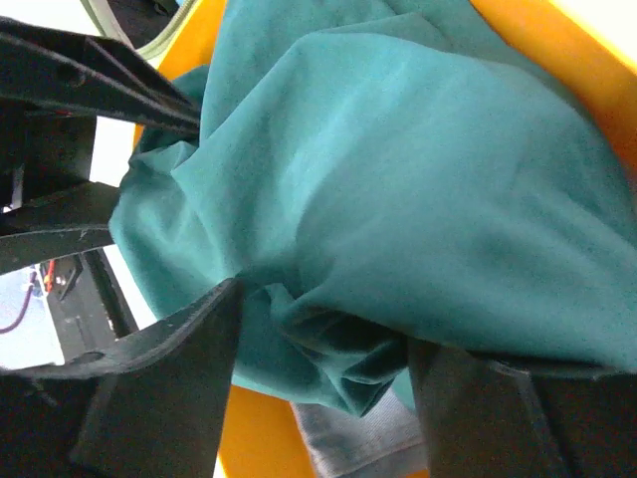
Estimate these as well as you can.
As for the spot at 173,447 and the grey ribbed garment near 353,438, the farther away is the grey ribbed garment near 353,438.
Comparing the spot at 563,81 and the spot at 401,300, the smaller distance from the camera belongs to the spot at 401,300.
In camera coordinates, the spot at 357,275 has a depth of 0.098 m.
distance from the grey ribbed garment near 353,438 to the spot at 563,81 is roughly 0.193 m
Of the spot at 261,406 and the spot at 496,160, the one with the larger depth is the spot at 261,406.
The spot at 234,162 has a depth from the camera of 0.140 m.
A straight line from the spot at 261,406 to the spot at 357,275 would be 0.146 m long.
